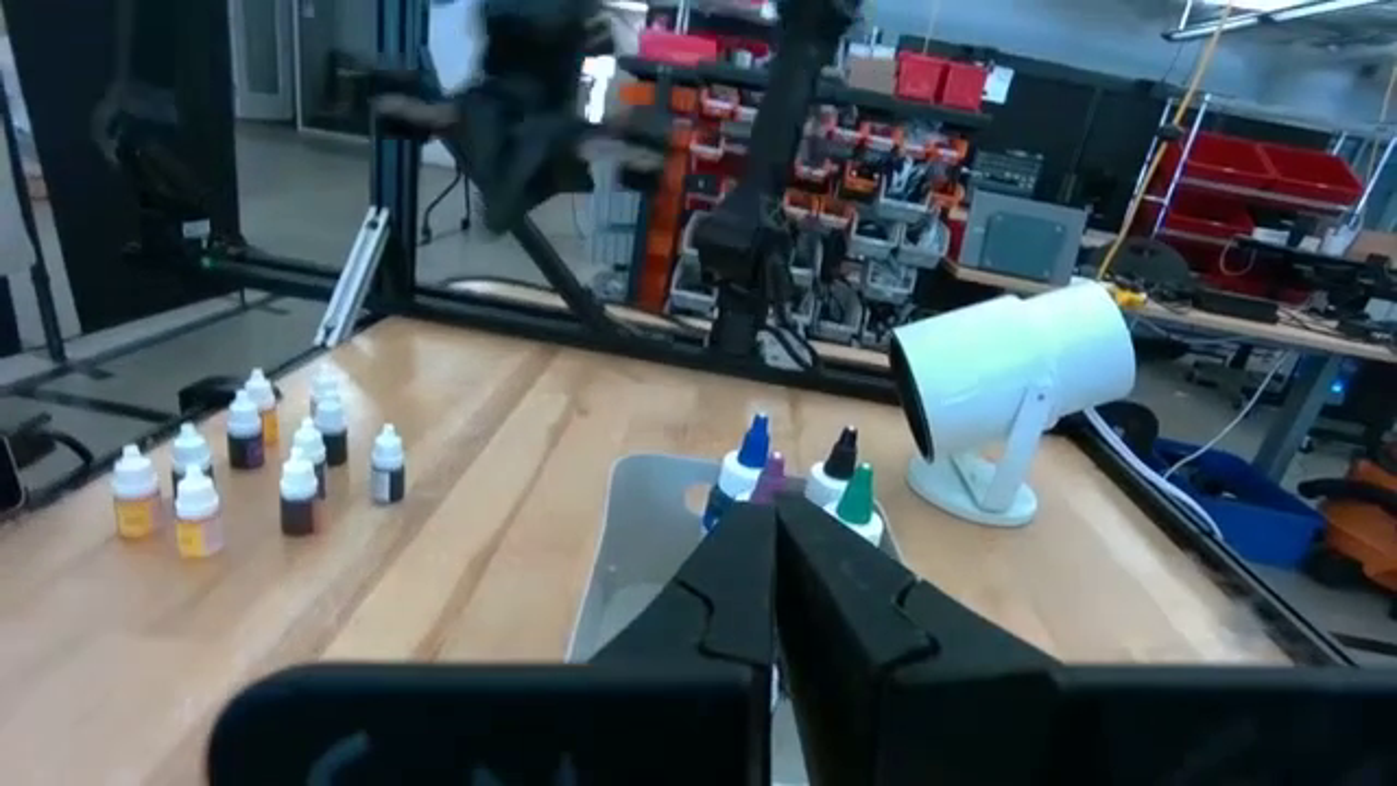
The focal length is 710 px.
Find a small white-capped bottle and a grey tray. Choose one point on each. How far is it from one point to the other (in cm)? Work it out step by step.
Small white-capped bottle: at (134, 472), depth ≈ 35.3 cm
Grey tray: at (651, 531), depth ≈ 37.9 cm
Offset in the image plane ≈ 26.2 cm
Depth offset = 37.9 − 35.3 = 2.6 cm
Total distance = √(offset in the image plane² + depth offset²) = √(26.2² + 2.6²) = 26.3 cm
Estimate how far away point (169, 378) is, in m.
2.20
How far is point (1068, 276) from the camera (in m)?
2.17
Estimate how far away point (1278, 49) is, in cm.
395.0
